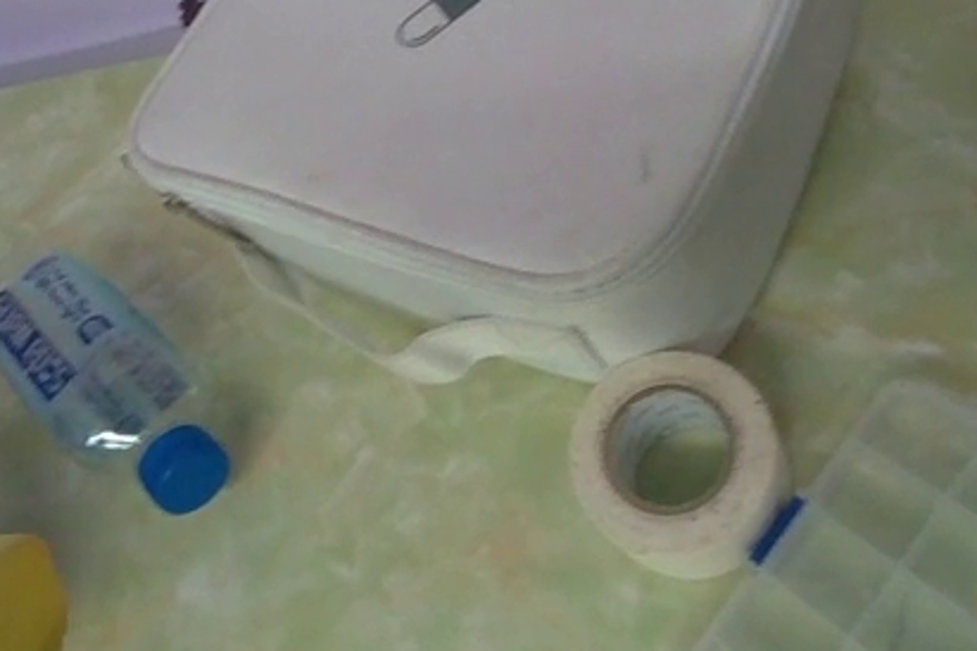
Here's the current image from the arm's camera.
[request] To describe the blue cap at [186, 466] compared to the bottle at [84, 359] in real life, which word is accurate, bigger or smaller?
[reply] smaller
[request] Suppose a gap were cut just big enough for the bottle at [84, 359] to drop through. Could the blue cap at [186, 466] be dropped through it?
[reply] yes
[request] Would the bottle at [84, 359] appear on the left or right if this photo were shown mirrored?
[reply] right
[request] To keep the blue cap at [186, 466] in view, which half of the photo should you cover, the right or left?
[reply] right
